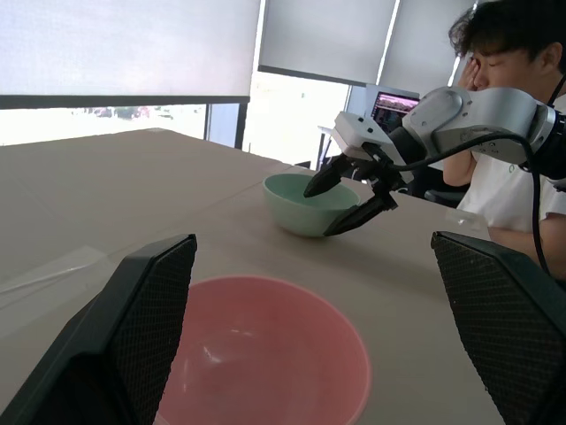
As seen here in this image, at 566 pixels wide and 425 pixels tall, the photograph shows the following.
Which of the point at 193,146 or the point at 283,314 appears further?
the point at 193,146

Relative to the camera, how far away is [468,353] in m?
0.085

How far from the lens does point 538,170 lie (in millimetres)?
340

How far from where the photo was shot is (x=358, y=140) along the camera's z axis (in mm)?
324

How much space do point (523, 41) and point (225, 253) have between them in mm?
704

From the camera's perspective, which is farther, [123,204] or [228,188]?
[228,188]

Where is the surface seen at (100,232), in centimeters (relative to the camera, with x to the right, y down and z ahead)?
(-20.7, 2.1, 39.3)

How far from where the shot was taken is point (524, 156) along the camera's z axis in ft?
1.080

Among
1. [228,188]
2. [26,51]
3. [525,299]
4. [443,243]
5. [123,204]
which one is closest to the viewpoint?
[525,299]

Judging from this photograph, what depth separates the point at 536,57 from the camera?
67.8 cm

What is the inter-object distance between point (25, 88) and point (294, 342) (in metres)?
0.896

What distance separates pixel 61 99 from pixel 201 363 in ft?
2.969

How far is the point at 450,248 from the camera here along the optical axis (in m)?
0.094

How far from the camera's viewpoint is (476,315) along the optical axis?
0.081 meters

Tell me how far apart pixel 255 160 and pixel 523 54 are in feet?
1.888

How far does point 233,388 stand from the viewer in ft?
0.760

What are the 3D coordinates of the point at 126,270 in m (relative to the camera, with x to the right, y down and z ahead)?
(-0.033, 0.012, 0.073)

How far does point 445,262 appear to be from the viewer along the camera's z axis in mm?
97

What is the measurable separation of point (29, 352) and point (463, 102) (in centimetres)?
41.6

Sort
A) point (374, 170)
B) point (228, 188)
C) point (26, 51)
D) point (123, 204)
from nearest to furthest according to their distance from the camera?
point (374, 170) < point (123, 204) < point (228, 188) < point (26, 51)

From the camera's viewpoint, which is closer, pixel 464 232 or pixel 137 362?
pixel 137 362

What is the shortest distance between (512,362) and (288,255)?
33.9 centimetres

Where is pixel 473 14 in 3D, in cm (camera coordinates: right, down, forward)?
(38.2, -40.2, 69.3)
